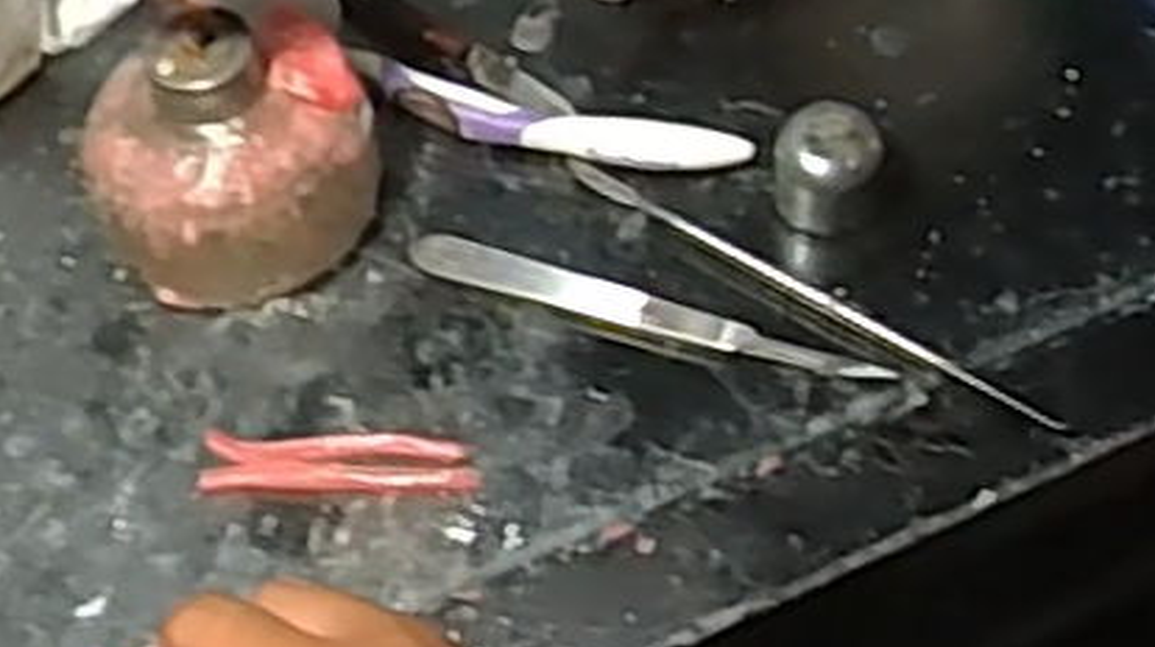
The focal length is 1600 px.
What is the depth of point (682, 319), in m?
0.449
